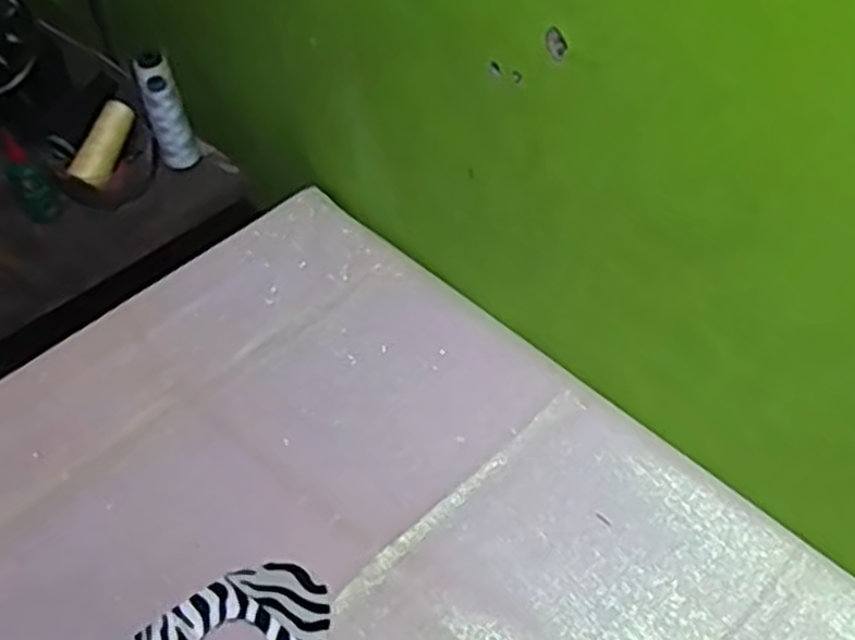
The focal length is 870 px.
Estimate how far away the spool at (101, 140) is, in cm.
102.5
